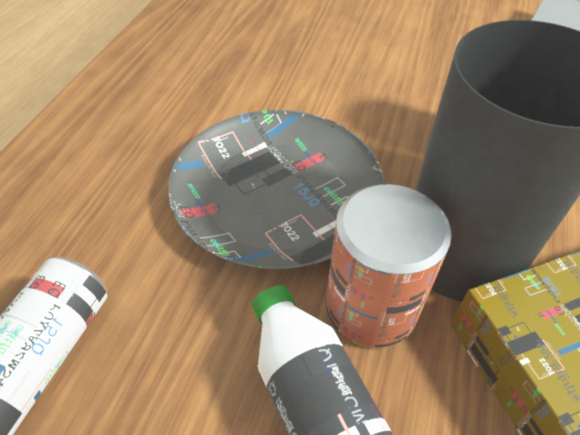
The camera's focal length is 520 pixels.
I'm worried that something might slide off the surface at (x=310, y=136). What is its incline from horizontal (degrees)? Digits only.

26

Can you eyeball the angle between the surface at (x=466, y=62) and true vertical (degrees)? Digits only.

0

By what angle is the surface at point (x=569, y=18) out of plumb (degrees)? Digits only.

90

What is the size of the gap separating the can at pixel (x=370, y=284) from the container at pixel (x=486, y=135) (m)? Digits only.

0.01

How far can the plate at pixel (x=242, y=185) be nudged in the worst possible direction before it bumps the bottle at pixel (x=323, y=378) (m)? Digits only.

0.03

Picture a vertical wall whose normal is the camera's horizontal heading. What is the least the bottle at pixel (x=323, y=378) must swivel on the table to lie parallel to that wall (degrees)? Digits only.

65

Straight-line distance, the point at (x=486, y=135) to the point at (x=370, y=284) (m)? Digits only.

0.11

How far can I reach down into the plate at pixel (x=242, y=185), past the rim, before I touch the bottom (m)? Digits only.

0.02

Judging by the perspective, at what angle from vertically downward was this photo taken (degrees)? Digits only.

39

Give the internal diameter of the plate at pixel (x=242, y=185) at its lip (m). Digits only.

0.19

